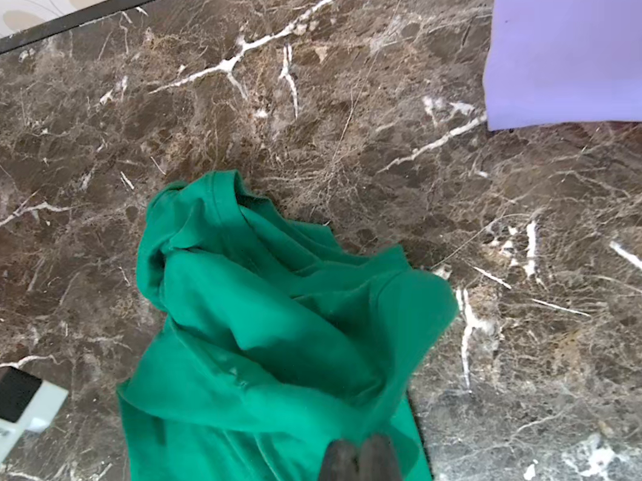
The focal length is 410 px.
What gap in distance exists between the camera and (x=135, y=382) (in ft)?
1.32

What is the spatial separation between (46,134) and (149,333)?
27.1 centimetres

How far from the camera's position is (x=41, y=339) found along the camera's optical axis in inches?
19.21

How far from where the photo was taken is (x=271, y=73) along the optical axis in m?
0.40

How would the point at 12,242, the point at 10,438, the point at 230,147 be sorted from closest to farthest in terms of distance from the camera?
the point at 10,438, the point at 230,147, the point at 12,242

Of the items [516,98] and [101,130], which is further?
[101,130]

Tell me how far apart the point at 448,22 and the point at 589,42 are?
0.415 feet

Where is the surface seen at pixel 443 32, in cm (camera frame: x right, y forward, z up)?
(10.7, 34.0, 16.8)

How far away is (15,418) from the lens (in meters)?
0.32

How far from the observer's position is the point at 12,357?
50.3cm

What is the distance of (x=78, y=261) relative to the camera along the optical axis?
0.48 meters

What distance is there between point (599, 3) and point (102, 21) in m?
0.51

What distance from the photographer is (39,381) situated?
331 mm

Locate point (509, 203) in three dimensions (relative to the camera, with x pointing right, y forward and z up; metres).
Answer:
(0.150, 0.309, 0.028)

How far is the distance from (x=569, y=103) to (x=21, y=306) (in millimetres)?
586

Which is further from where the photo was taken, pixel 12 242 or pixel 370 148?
pixel 12 242

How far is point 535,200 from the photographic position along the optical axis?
30.2cm

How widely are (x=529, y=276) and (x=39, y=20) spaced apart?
25.90 inches

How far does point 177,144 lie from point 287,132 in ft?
0.42

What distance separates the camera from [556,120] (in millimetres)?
269

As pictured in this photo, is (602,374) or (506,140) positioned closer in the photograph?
(602,374)

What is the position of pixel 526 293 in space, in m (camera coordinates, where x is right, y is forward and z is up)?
(0.158, 0.299, -0.038)

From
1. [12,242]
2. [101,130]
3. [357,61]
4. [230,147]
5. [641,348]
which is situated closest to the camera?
[641,348]
